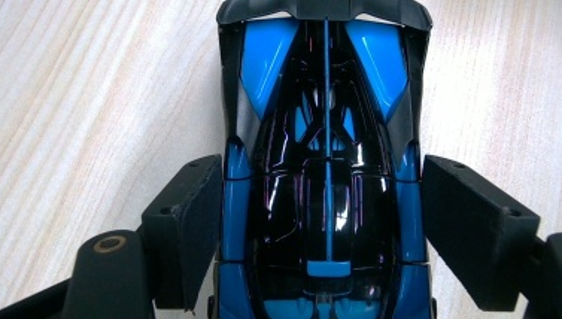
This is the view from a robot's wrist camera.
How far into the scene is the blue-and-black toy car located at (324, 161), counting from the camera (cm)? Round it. 8 cm or so.
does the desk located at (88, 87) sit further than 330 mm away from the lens no
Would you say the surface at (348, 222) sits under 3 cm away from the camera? no
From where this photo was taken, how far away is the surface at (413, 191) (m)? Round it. It's about 0.09 m away.
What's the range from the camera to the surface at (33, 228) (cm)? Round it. Estimated at 13 cm.
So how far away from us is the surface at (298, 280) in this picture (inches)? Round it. The surface at (298, 280) sits about 3 in away.
